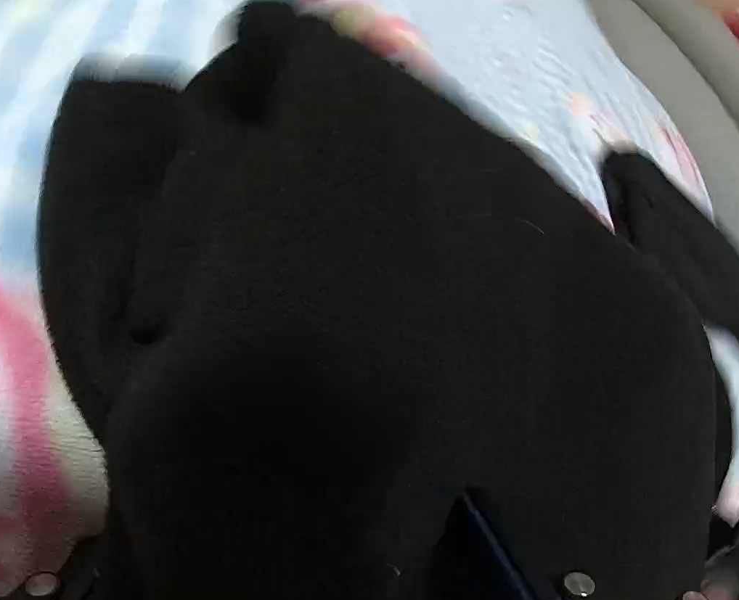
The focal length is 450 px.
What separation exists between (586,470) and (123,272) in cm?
17.9

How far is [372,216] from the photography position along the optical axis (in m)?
0.138

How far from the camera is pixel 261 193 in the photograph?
0.131 m

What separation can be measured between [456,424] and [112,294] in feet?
0.371

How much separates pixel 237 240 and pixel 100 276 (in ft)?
0.164

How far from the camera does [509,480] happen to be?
0.137m

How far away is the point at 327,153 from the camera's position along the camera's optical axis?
14.5 cm

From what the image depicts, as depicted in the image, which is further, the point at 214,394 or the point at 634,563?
the point at 634,563

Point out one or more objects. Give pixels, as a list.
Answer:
- grey headboard (737,135)
- black garment (376,345)

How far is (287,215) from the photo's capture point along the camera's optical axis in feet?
0.415

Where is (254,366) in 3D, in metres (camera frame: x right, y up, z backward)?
(-0.027, -0.015, -0.101)

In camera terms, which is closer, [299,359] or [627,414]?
[299,359]

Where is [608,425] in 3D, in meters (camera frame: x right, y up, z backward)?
(0.099, -0.046, -0.159)

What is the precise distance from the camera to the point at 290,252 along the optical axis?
0.120 meters

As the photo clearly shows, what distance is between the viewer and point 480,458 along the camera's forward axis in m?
0.131

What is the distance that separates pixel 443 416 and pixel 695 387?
0.504 ft

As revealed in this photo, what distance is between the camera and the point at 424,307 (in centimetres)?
13.5

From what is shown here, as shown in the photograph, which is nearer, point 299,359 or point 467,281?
point 299,359
